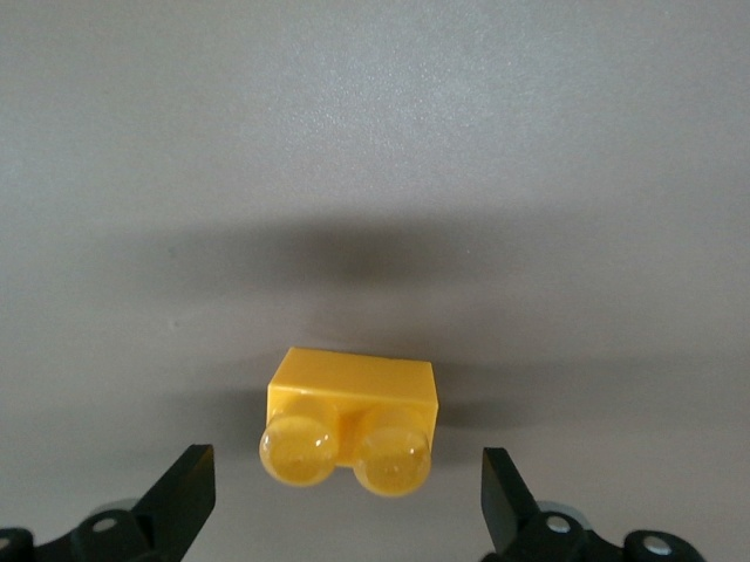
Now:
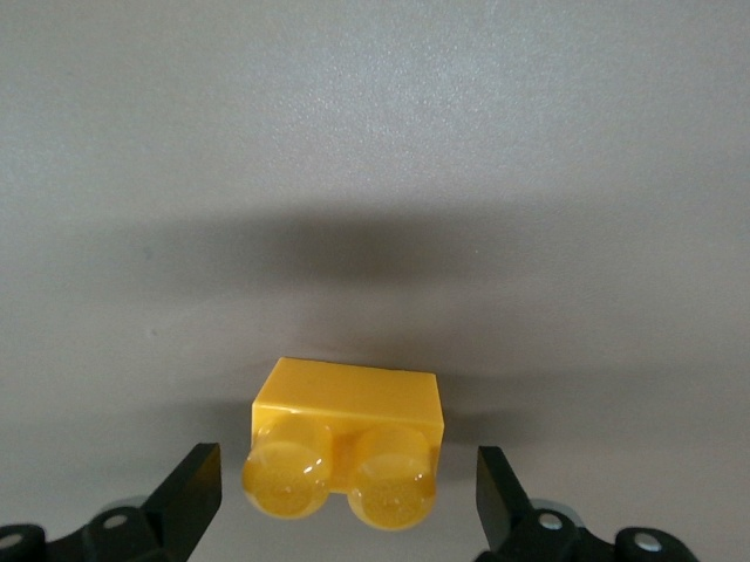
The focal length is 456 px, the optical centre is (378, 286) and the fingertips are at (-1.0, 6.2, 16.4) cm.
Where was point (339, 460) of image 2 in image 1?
[345, 436]
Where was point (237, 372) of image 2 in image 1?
[251, 360]
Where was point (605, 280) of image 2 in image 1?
[588, 278]
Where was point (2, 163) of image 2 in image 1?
[44, 172]
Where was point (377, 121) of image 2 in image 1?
[379, 134]
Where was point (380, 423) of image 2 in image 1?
[381, 403]
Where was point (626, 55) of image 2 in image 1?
[600, 77]
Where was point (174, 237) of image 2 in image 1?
[196, 237]
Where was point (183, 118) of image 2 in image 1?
[206, 132]
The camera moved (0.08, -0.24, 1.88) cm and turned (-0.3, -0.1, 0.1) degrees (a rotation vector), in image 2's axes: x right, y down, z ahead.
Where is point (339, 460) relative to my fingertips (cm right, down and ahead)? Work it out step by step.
Match in image 1: (345, 436)
Lens distortion: small
Without the rotation = (345, 436) rotated by (0.3, 0.1, -0.1) degrees = (346, 433)
Parallax in y = 433 - 460 = -27 px
Pixels from centre = 433 - 286 = 147 px
Depth = (focal length · move down - pixels from centre · move ahead) / parallax = (456 · (-0.24) - 147 · 1.88) / (-27) = (-109.44 - 276.36) / (-27) = -385.8 / (-27) = 14.3 cm
Right of the camera = (x - centre x) · depth / focal length = (339 - 378) · 14.3 / 456 = -1.2 cm
Down from the camera = (y - centre y) · depth / focal length = (460 - 286) · 14.3 / 456 = 5.5 cm
From the fingertips = (right, down, depth) - fingertips = (-1.2, 5.5, 14.3) - (-1.0, 6.2, 16.4) = (-0.2, -0.7, -2.1) cm
Between the fingers? yes
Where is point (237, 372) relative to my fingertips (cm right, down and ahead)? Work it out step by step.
Match in image 1: (251, 360)
Lens distortion: small
Without the rotation = (251, 360) rotated by (0.3, 0.1, -0.1) degrees = (252, 358)
Parallax in x = 252 - 237 = 15 px
Pixels from centre = 252 - 378 = -126 px
Depth = (focal length · move right - pixels from centre · move ahead) / parallax = (456 · 0.08 - (-126) · 1.88) / 15 = (36.48 - (-236.88)) / 15 = 273.36 / 15 = 18.2 cm
Right of the camera = (x - centre x) · depth / focal length = (237 - 378) · 18.2 / 456 = -5.6 cm
Down from the camera = (y - centre y) · depth / focal length = (372 - 286) · 18.2 / 456 = 3.4 cm
From the fingertips = (right, down, depth) - fingertips = (-5.6, 3.4, 18.2) - (-1.0, 6.2, 16.4) = (-4.6, -2.8, 1.8) cm
Between the fingers? no
